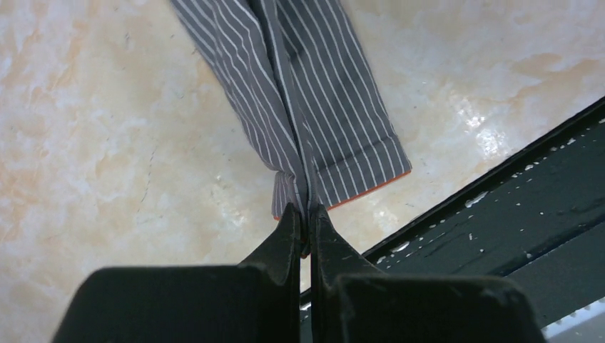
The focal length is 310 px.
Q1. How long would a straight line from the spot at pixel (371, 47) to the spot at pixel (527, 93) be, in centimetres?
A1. approx. 10.8 cm

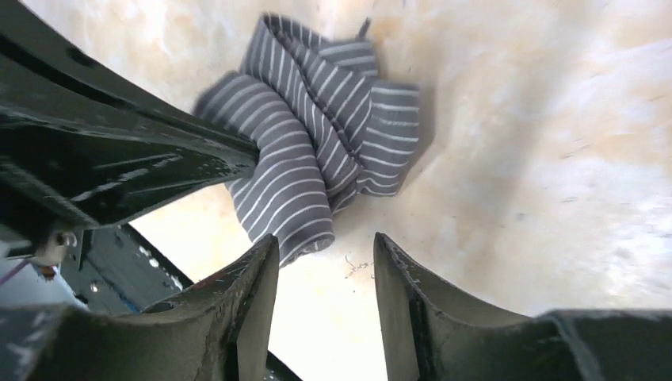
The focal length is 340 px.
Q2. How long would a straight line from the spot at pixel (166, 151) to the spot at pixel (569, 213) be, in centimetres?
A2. approx. 16.7 cm

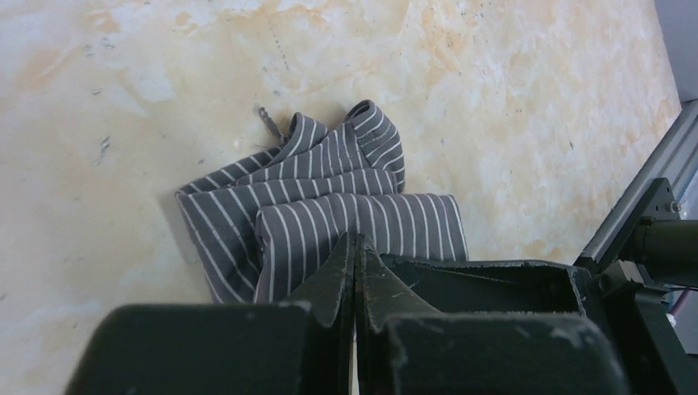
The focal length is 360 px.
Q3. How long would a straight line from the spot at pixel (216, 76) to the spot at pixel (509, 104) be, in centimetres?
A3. approx. 20.8 cm

